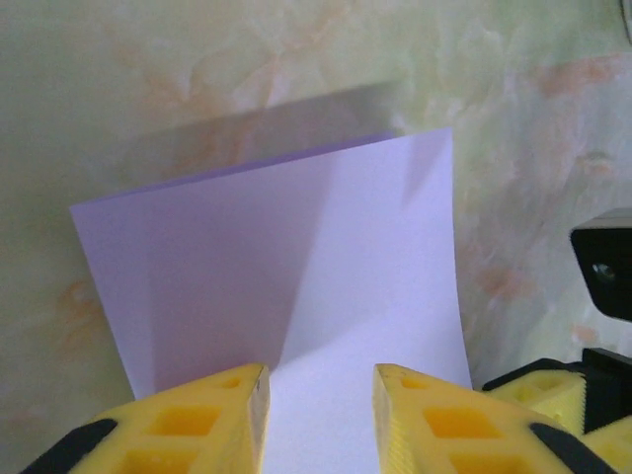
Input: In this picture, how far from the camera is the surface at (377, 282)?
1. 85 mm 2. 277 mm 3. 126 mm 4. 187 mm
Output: 3.
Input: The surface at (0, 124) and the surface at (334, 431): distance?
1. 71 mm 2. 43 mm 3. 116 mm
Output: 3.
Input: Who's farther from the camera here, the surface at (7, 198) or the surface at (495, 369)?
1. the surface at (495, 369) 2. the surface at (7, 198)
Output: 1.
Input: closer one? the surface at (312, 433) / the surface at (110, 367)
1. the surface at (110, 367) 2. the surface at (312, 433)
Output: 1.
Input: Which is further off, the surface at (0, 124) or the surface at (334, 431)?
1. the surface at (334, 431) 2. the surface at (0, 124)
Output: 1.
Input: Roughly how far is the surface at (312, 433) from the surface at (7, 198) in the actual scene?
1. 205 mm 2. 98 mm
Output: 2.
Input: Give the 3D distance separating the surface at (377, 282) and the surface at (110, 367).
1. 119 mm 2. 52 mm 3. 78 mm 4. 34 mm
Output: 3.
